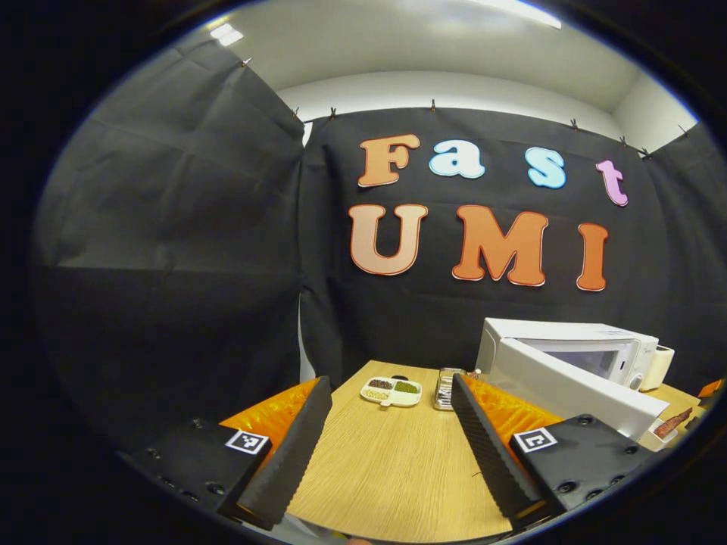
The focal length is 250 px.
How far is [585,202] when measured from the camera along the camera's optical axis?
2.154 feet

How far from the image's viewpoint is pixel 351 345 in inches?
42.01

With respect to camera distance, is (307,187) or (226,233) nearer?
(226,233)

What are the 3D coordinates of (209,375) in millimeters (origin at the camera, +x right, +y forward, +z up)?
(-477, 565, -346)

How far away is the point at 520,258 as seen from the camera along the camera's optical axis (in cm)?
75.0

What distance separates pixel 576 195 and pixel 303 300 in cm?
133.4

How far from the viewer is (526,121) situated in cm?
76.1

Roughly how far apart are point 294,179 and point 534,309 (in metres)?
1.222

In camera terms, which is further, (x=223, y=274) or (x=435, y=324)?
(x=435, y=324)

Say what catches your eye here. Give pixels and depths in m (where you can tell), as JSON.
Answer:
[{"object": "white divided dish", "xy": [391, 391], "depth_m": 0.592}, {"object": "white microwave", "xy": [606, 348]}]

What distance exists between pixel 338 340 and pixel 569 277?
1.058 m

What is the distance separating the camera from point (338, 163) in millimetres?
1056

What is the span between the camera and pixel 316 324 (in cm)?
108.8

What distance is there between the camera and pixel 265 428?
85 millimetres

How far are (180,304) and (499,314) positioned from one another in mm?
1020

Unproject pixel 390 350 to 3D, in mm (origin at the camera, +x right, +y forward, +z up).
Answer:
(105, 941, -365)

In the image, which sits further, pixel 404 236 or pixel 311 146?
pixel 311 146

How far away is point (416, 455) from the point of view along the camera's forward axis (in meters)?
0.321
